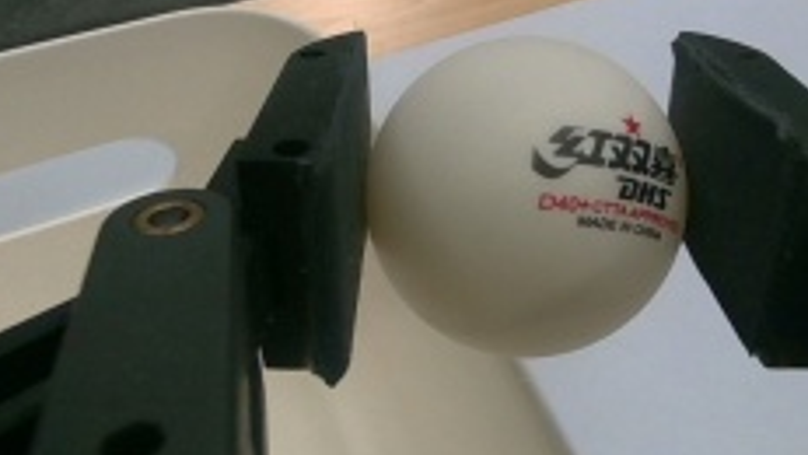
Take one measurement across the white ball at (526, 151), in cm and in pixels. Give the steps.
Real span ≈ 4.3 cm
Opposite edges: (526, 40), (526, 355)
Span in the image = 355 − 40 = 315 px
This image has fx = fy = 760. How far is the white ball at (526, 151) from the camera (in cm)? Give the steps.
Depth = focal length × real span / span in the image = 760 × 4.3 / 315 = 10.4 cm
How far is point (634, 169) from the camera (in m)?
0.099
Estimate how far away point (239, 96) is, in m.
0.213
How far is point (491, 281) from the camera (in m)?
0.098
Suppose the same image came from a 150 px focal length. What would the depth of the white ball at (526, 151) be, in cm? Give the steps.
Depth = focal length × real span / span in the image = 150 × 4.3 / 315 = 2.0 cm
